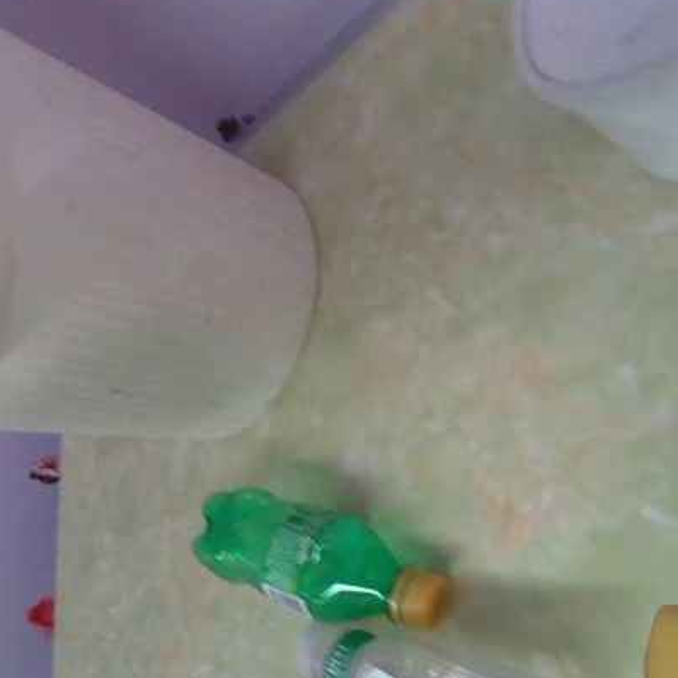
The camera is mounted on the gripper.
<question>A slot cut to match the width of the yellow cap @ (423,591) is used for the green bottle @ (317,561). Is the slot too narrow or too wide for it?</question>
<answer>too narrow</answer>
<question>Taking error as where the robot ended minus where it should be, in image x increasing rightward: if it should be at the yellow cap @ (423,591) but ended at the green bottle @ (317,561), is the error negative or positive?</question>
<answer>negative</answer>
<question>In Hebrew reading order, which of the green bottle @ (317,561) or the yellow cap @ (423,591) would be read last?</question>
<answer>the green bottle</answer>
